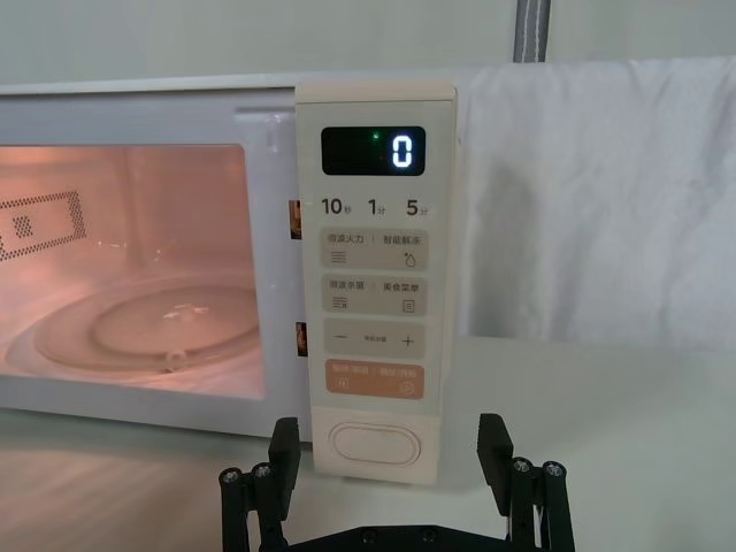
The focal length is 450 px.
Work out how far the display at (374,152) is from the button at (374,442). 175 mm
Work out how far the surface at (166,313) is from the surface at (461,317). 361 mm
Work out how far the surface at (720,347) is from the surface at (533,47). 466 mm
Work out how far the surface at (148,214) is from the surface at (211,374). 319 mm
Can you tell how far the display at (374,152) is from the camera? 227 mm
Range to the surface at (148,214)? 578 mm
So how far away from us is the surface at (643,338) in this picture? 562 mm
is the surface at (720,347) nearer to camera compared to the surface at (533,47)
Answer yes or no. Yes
